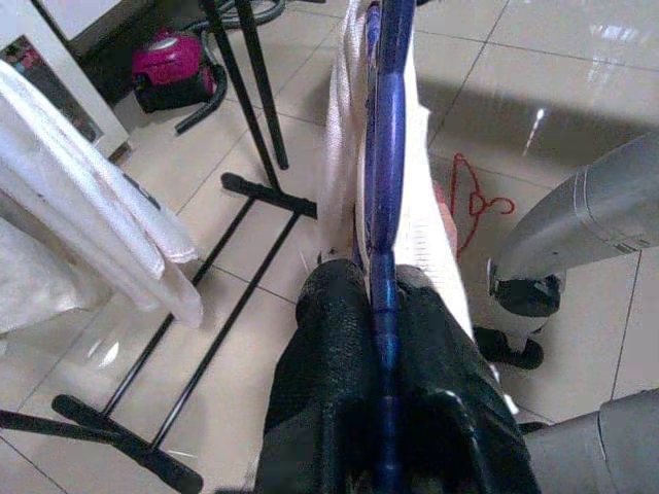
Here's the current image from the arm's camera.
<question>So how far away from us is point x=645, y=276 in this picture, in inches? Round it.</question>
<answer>Around 36 inches.</answer>
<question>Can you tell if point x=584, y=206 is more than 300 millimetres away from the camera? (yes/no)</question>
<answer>Yes.</answer>
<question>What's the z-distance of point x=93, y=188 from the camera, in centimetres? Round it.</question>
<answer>Around 41 centimetres.</answer>
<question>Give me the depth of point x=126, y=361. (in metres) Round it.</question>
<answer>Around 0.97 metres.</answer>
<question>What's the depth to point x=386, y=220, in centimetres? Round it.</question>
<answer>Around 8 centimetres.</answer>
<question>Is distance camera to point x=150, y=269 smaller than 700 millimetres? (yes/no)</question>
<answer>Yes.</answer>
